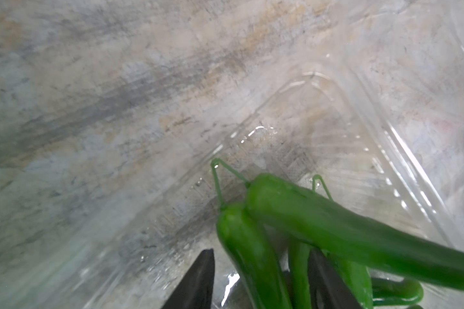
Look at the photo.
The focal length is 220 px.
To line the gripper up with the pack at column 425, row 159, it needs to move 11.6 centimetres right.
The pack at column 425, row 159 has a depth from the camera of 15.5 centimetres.
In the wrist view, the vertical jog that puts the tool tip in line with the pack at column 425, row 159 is 0.7 centimetres up.
